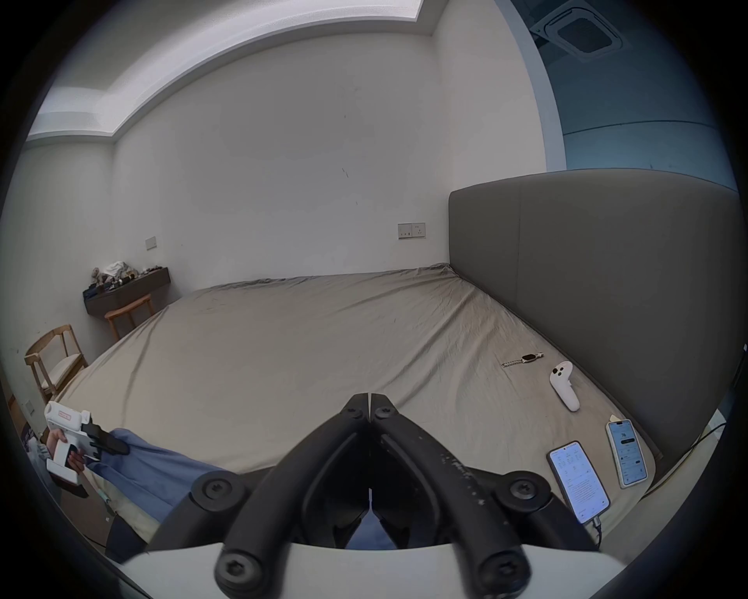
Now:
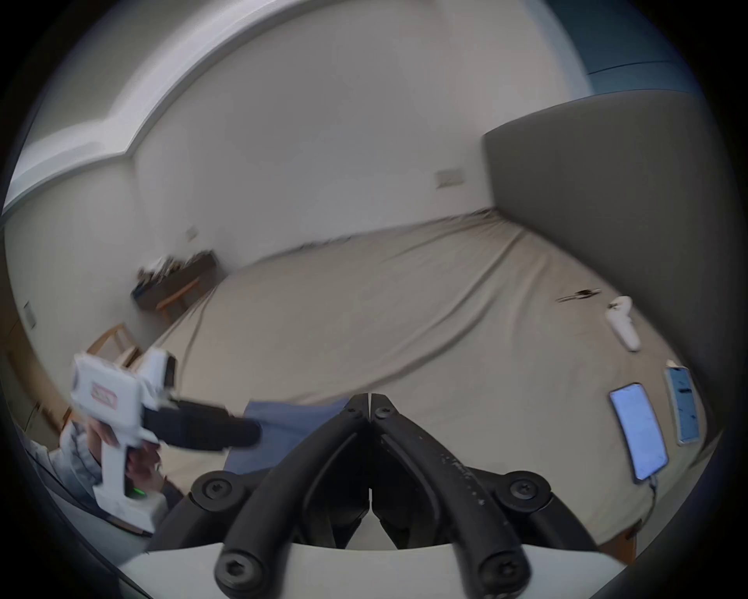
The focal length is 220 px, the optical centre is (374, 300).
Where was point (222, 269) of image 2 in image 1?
[175, 289]
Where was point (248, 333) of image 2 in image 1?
[195, 363]
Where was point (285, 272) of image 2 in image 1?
[238, 305]
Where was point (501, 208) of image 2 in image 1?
[454, 266]
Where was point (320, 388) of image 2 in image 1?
[272, 433]
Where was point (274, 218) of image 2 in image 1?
[235, 247]
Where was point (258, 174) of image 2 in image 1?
[228, 198]
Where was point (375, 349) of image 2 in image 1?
[329, 397]
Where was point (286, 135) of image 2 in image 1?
[265, 165]
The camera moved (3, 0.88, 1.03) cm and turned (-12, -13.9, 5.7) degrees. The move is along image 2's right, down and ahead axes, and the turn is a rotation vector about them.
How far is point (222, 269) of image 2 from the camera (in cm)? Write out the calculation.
In image 1: (175, 289)
Lens distortion: too large to triangulate
Depth by eye ~ 173.7 cm
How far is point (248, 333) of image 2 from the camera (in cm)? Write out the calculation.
In image 1: (195, 363)
Lens distortion: too large to triangulate
Depth by eye ~ 68.2 cm
